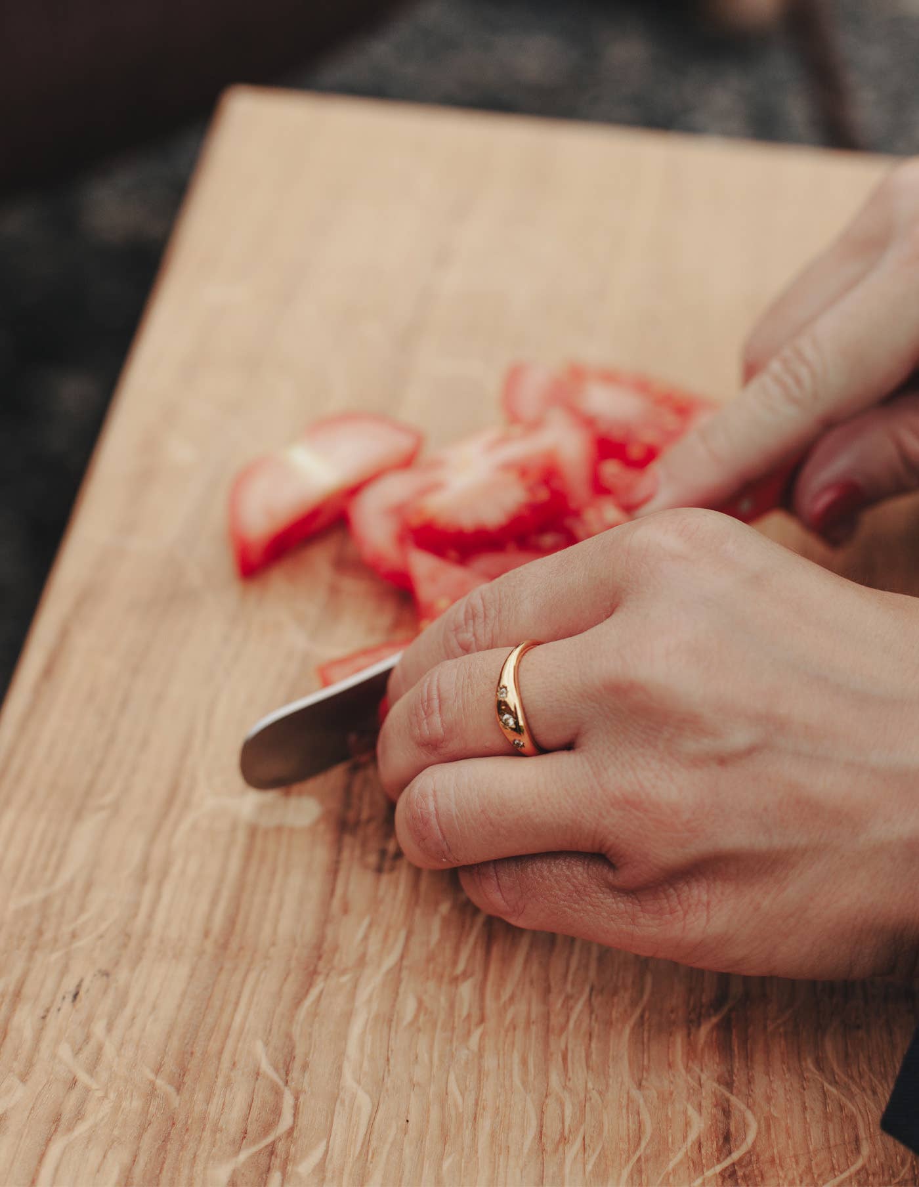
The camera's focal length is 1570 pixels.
Question: How long is the gold band ring @ (514,703) in actual size?
Answer: 0.018m

Question: depth of the gold band ring @ (514,703)
Options: 0.156m | 0.491m | 0.869m | 0.277m
Answer: 0.277m

Question: How far is the kitchen knife @ (315,730) located from the gold band ring @ (514,703)?
Options: 0.035m | 0.055m
Answer: 0.055m

